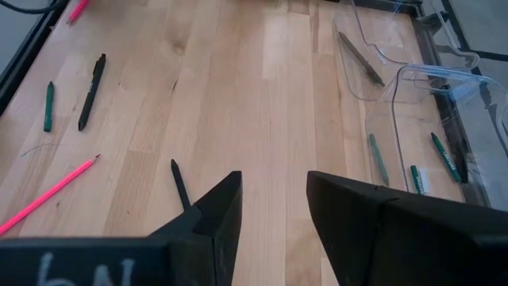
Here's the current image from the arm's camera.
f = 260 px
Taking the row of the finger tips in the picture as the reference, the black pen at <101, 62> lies above it.
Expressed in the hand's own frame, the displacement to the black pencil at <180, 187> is 113 millimeters to the left, 126 millimeters down and 214 millimeters forward.
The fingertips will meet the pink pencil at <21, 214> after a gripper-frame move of 299 millimeters to the left, 139 millimeters down and 167 millimeters forward.
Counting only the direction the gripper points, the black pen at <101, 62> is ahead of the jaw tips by 353 millimeters.
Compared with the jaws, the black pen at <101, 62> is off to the left.
